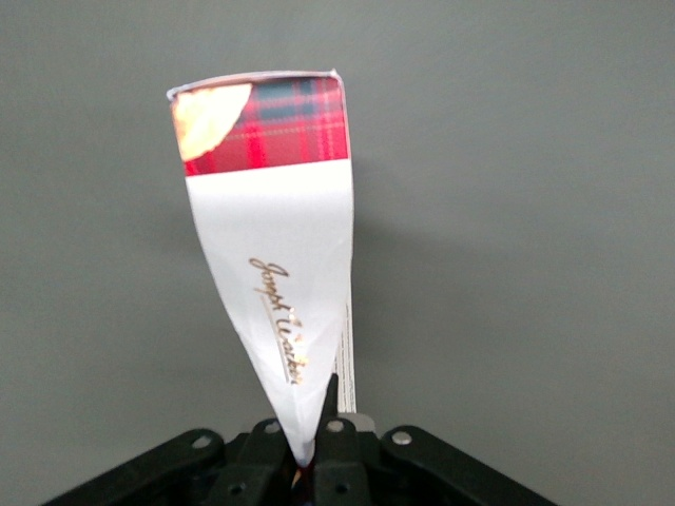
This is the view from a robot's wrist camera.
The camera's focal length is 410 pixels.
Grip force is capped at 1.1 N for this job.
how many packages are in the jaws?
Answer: just one
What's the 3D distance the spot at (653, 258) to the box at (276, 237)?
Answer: 11.8 in.
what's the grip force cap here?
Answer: The grip force cap is 1.1 N.
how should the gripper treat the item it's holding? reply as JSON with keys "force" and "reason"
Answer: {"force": "light", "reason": "the packaging is thin and already pinched in at the jaws"}
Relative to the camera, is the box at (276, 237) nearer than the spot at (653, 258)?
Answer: Yes.
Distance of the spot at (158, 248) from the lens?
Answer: 11.0 in.
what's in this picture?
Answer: A black gripper is holding a mostly white package with a red tartan band and gold script lettering against a plain grey background.
